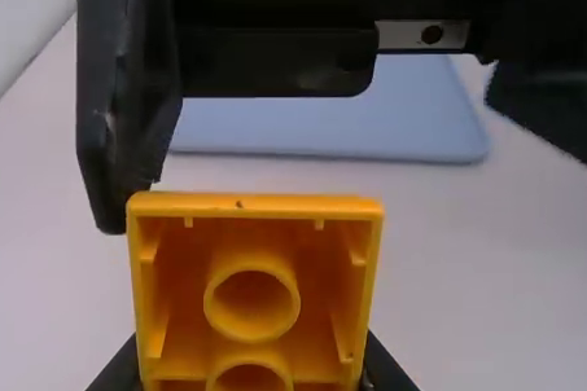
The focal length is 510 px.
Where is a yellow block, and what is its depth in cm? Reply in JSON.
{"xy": [253, 285], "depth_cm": 8.1}
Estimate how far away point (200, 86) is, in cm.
13.3
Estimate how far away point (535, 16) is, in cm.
10.7
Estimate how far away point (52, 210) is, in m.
0.470
